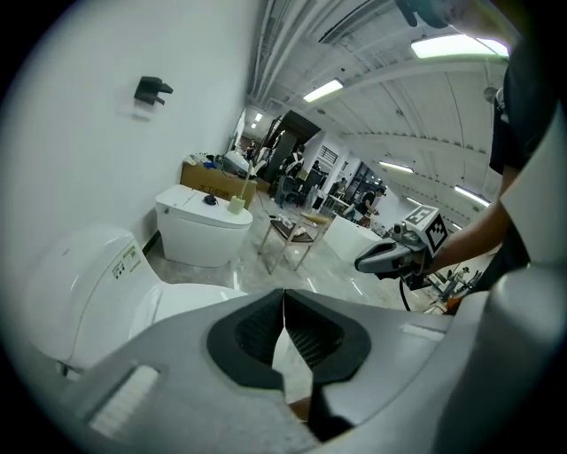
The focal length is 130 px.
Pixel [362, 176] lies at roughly 4.7 m from the camera.
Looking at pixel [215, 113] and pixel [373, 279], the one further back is pixel [373, 279].
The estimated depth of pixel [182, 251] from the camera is 0.8 m.
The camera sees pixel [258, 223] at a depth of 2.2 m.
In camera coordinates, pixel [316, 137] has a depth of 4.5 m.
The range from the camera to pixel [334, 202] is 4.5 m.
